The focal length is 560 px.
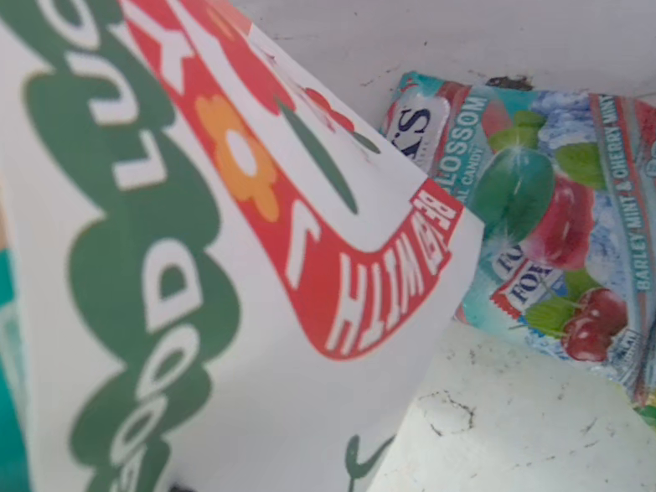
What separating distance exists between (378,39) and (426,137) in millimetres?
89

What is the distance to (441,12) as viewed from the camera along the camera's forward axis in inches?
14.93

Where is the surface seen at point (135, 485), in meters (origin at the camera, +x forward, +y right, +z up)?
(0.071, -0.025, -0.029)

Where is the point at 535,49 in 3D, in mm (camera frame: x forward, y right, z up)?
(364, 112, 107)

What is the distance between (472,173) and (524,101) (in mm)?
44

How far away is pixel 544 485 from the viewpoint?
1.032ft

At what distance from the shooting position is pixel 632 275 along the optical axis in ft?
0.937

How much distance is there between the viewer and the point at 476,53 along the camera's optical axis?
1.214 feet

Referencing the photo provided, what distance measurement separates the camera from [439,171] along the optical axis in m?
0.321

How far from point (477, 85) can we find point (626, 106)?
0.216ft

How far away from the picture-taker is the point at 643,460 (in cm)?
31.3

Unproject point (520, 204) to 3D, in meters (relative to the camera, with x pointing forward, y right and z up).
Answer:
(0.304, 0.084, 0.020)

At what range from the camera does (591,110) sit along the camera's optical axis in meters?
0.315

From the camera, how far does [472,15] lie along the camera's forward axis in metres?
0.376

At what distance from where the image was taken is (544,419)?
0.321 metres

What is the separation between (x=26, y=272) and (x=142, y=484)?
3.3 cm
